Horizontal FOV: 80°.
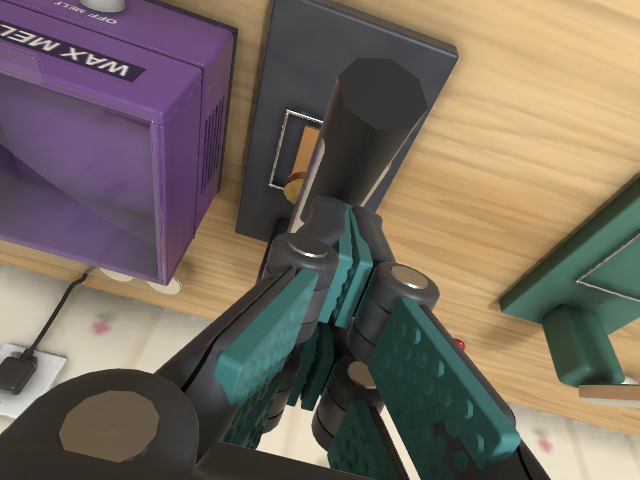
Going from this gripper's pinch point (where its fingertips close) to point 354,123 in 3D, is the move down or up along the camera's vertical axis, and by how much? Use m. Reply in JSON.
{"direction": "up", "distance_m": 0.046}

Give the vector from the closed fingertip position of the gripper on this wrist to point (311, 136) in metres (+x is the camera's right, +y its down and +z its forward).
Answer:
(-0.009, -0.100, 0.183)

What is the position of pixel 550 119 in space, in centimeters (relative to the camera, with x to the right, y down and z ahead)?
(17.9, -9.4, 29.8)

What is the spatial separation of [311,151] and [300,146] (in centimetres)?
1.0

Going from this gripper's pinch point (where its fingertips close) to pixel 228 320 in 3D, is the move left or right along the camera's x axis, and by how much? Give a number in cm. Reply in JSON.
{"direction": "left", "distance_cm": 1.7}

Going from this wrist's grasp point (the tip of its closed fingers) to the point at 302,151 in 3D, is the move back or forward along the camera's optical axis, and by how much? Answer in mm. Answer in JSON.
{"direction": "forward", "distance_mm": 195}

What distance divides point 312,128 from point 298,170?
44mm

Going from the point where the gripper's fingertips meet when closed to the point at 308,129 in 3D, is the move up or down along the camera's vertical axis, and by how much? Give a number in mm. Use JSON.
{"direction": "up", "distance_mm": 104}

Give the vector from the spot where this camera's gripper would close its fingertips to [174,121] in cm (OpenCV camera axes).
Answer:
(-8.3, -8.1, 8.4)

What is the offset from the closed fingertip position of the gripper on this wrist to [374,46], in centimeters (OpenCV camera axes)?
(3.5, -14.7, 13.1)

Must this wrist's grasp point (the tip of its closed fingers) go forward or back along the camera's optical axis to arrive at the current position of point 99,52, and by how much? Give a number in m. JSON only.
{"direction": "forward", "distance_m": 0.085}

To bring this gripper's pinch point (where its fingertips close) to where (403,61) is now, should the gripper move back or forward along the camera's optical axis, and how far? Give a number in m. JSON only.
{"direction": "forward", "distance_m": 0.136}

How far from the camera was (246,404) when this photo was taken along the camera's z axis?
0.192 feet

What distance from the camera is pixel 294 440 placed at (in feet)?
1.801

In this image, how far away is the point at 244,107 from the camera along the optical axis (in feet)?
1.077

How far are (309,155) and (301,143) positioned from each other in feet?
0.042

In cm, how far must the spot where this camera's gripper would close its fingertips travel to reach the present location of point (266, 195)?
25.4

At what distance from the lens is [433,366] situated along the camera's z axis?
0.066 meters

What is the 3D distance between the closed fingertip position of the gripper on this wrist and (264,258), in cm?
22.4

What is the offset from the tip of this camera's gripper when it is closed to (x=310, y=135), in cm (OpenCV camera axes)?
(-1.0, -10.0, 18.3)
